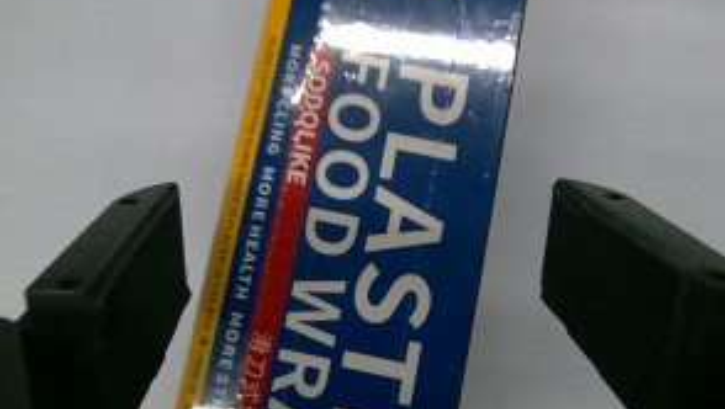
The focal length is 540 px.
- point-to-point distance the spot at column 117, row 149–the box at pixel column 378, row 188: 0.097 metres
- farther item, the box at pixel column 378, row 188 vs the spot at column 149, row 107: the spot at column 149, row 107
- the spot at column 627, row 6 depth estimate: 0.165 metres
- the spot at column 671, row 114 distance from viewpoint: 0.163 metres
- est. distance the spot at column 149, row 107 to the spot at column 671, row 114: 0.156 metres
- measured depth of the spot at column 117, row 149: 0.158 metres
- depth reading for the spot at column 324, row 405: 0.099 metres
